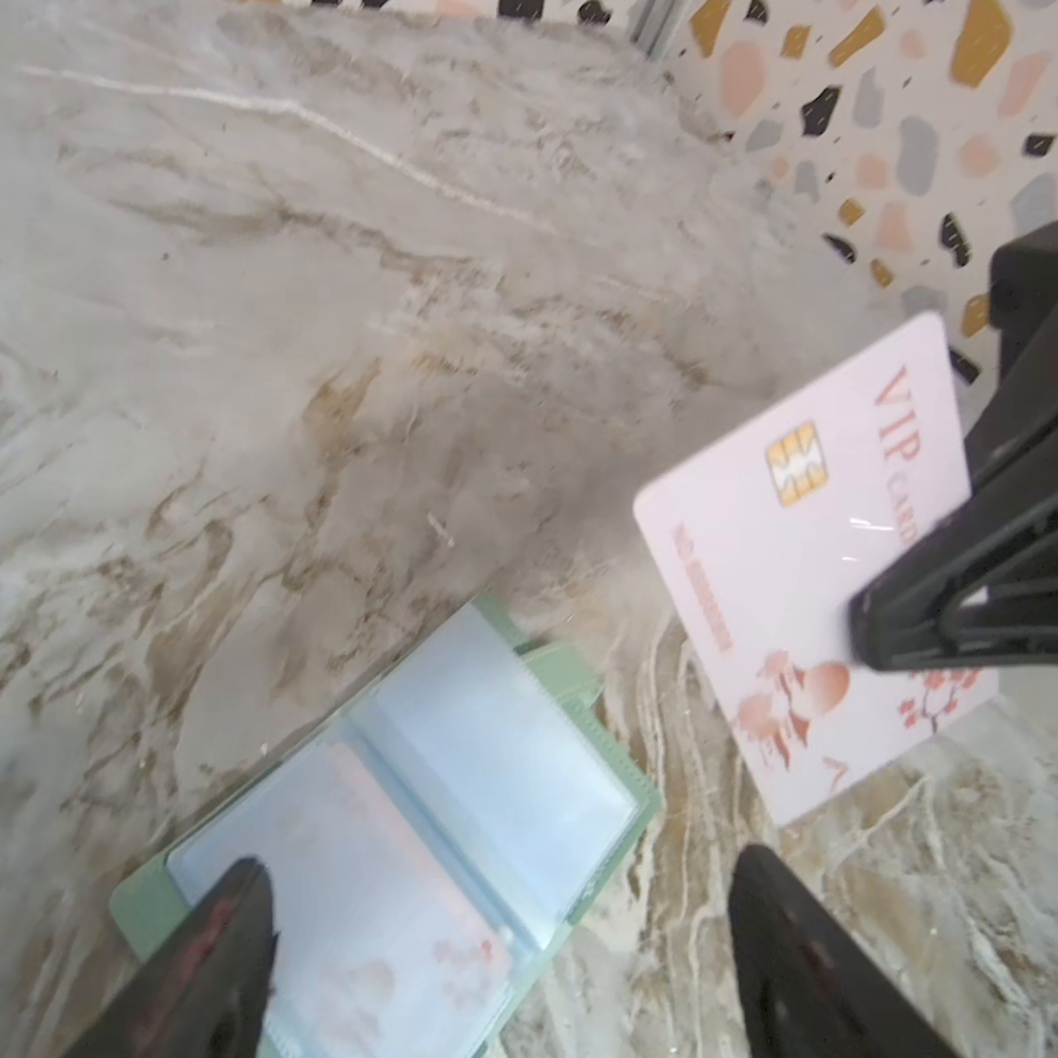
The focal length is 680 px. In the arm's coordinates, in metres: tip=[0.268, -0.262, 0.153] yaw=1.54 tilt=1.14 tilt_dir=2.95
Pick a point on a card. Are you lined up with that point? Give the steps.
Card: pixel (798, 504)
Where the gripper would land if it went straight down: (330, 989)
Error right in the picture ≈ 0.040 m
Error up in the picture ≈ 0.051 m
Picture right, in the arm's axes = (cos(yaw), sin(yaw)) = (cos(1.54), sin(1.54)) = (0.031, 1.000)
Picture up, in the arm's axes = (-sin(yaw), cos(yaw)) = (-1.000, 0.031)
Move = error right × picture right + error up × picture up = 0.040 × (0.031, 1.000) + 0.051 × (-1.000, 0.031) = (-0.050, 0.042) m
Target = tip + move = (0.268, -0.262) + (-0.050, 0.042) = (0.218, -0.220) m
Length of the move = √((-0.050)² + 0.042²) = 0.065 m
Lined up (within 0.02 m)? 0.065 ≥ 0.02, so no
